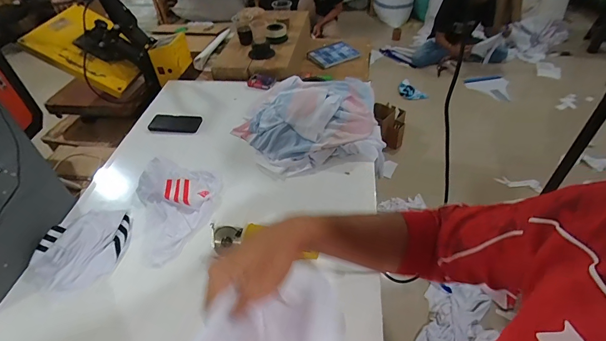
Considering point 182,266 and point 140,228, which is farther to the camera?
point 140,228

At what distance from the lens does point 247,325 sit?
36.1cm

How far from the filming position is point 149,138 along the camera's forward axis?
1.096m

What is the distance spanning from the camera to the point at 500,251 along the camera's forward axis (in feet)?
1.096

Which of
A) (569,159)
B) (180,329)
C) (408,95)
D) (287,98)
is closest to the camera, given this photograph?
(180,329)

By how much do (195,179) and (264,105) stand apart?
33.4cm

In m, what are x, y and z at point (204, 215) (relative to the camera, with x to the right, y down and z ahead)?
(-0.246, 0.113, 0.857)

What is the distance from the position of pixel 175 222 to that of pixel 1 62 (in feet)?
2.577

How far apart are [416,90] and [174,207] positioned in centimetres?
208.6

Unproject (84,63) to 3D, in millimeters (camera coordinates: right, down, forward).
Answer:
(-837, -409, 1317)

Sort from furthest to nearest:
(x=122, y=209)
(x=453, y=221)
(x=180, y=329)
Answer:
(x=122, y=209) → (x=180, y=329) → (x=453, y=221)

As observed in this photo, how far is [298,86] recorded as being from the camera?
1.160 m

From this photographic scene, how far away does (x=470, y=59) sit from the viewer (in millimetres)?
2345

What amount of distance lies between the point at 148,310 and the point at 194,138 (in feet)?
1.824

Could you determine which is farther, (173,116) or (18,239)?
(173,116)

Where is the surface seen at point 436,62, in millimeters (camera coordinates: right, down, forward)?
(1002, -810, 2581)

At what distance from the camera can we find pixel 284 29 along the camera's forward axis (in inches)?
59.54

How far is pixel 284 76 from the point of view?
130.1 cm

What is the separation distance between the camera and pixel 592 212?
245 millimetres

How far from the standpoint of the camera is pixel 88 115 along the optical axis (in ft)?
4.963

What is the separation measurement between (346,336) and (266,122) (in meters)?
0.651

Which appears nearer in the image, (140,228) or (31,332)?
(31,332)

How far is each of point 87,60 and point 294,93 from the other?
859 mm
